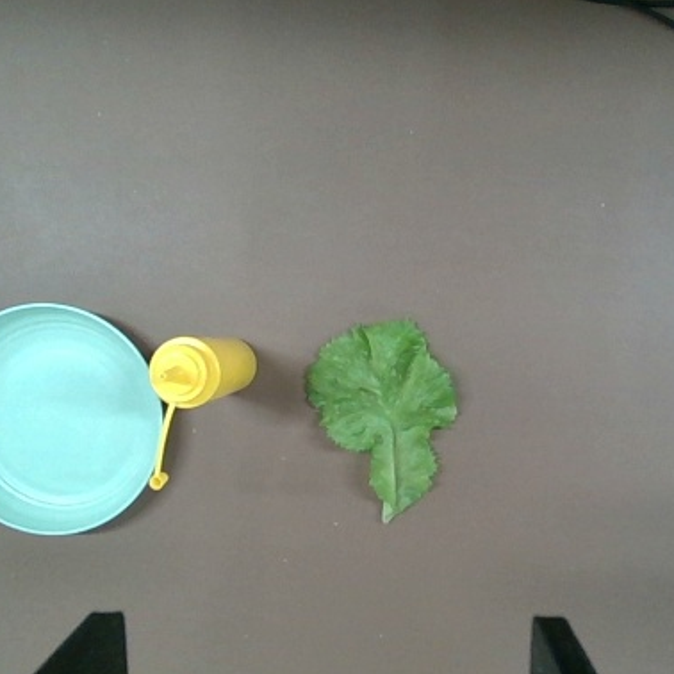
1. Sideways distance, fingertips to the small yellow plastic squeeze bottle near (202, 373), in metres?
About 0.101 m to the left, I think.
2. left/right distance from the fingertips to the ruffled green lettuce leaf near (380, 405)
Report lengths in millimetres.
Estimate: 15 mm to the right.
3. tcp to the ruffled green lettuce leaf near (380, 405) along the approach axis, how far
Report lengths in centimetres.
42.2 cm from the fingertips.
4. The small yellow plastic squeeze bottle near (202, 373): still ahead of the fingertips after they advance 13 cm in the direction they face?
Yes.
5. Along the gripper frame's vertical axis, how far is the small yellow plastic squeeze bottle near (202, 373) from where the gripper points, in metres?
Shift 0.031 m up.
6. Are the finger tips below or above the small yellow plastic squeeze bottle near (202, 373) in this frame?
The finger tips appear below the small yellow plastic squeeze bottle near (202, 373) in the frame.
